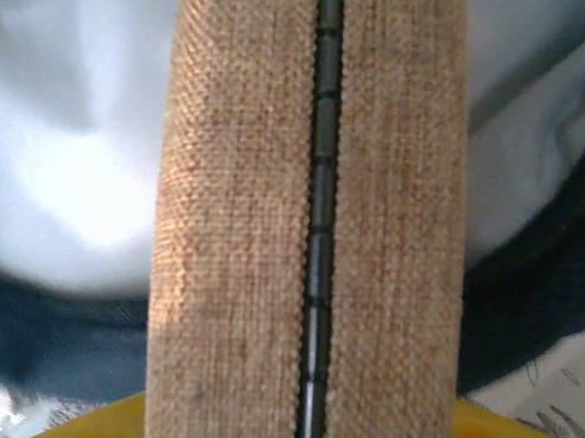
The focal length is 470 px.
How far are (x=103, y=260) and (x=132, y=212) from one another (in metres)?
0.01

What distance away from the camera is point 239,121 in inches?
2.36

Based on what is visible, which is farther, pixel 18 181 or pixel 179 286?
pixel 18 181

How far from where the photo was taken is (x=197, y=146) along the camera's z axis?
60 millimetres

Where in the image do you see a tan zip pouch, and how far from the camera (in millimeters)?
(242, 237), 58 millimeters

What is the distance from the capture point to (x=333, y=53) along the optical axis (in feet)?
0.20

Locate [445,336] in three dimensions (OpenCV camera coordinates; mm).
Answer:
(19, 15, 58)

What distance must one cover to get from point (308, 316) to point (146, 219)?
0.07m

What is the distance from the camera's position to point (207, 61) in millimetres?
61

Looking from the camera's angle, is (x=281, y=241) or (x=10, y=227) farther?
(x=10, y=227)

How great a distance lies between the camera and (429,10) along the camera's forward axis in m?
0.06

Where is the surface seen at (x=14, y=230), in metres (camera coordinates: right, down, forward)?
(-0.075, 0.003, 0.122)

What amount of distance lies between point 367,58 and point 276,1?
1.4 cm

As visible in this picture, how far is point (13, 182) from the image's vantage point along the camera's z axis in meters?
0.12

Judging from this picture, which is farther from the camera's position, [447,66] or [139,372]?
[139,372]

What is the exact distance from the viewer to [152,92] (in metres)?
0.12

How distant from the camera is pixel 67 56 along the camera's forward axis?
0.13m

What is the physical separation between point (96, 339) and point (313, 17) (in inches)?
3.89
